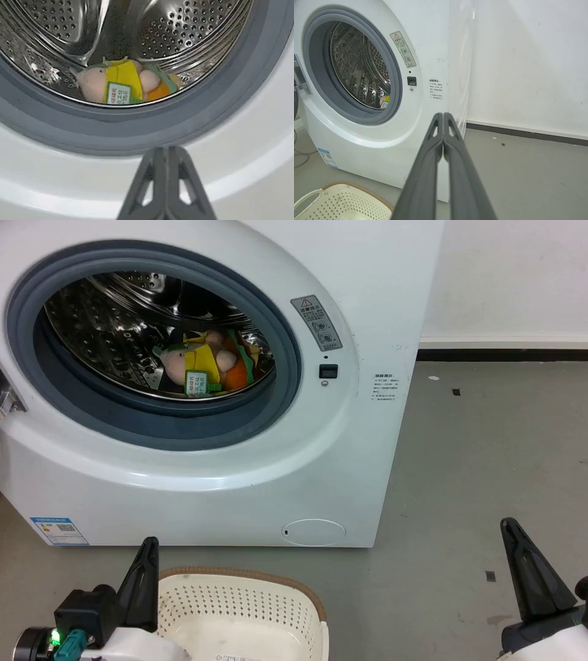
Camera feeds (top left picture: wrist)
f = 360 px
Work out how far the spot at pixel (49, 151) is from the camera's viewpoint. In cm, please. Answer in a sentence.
The spot at pixel (49, 151) appears at a camera distance of 41.0cm.

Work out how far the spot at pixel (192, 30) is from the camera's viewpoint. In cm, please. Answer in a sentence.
The spot at pixel (192, 30) appears at a camera distance of 71.9cm.

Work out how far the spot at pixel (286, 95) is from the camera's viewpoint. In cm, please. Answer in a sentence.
The spot at pixel (286, 95) appears at a camera distance of 36.8cm.

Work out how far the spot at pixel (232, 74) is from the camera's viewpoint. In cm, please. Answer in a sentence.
The spot at pixel (232, 74) appears at a camera distance of 37.0cm.

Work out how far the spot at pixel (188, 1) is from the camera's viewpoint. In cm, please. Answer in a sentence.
The spot at pixel (188, 1) appears at a camera distance of 68.9cm.

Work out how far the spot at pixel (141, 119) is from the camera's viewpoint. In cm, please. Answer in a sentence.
The spot at pixel (141, 119) appears at a camera distance of 43.5cm.

